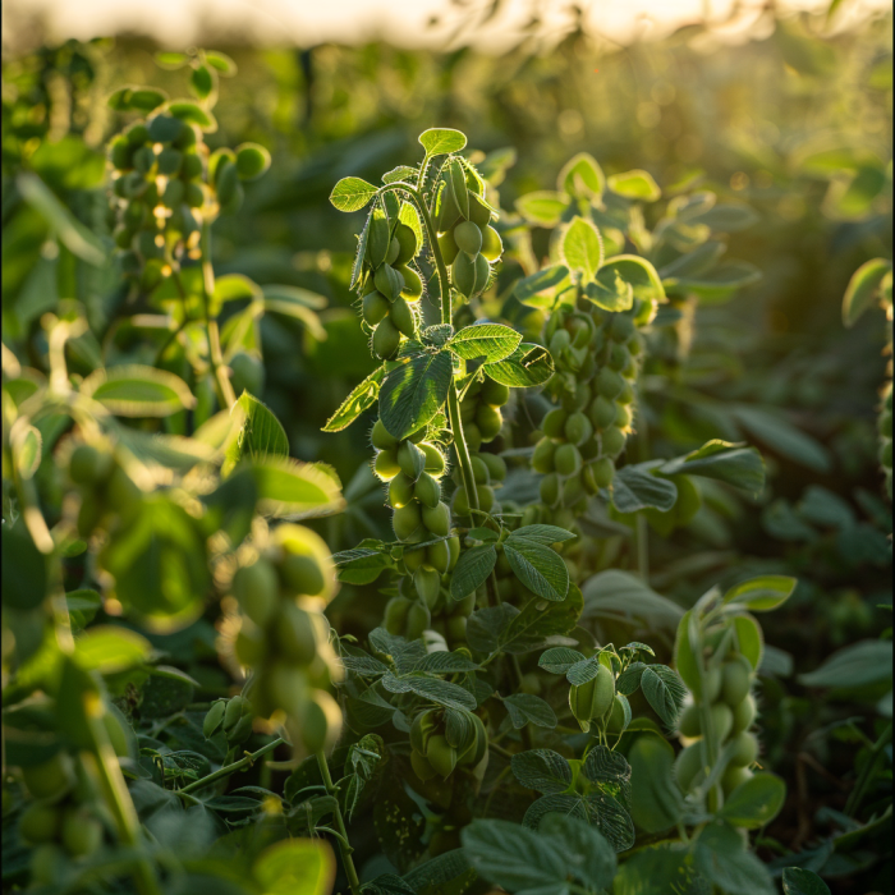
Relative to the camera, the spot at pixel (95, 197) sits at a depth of 83.0 cm.
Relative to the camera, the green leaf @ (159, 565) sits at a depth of 32.6 cm.
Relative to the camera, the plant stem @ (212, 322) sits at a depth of 63.0 cm.
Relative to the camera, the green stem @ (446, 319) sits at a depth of 46.4 cm.
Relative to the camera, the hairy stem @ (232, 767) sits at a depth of 43.3 cm.
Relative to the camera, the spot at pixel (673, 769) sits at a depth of 38.4 cm.
